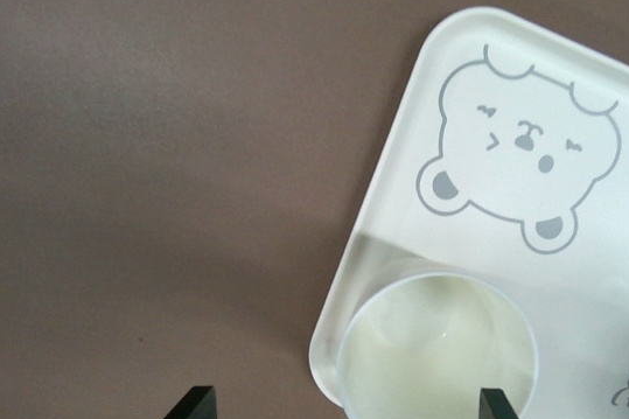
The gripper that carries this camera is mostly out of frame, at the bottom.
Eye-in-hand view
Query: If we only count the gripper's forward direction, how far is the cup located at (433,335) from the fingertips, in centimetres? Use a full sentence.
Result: The axial distance from the jaws to the cup located at (433,335) is 8.7cm.
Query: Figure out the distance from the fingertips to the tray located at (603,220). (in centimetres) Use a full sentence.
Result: The tray located at (603,220) is located 17.6cm from the end effector's fingertips.
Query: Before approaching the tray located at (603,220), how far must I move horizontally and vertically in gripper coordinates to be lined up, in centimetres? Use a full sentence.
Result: Aligning the claw with the tray located at (603,220) in the end effector's frame takes 13.6cm to the right and 6.7cm up.
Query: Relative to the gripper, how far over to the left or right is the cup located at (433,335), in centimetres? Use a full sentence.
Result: I need to move sideways to line up with the cup located at (433,335), and the move is 4.2cm to the right.
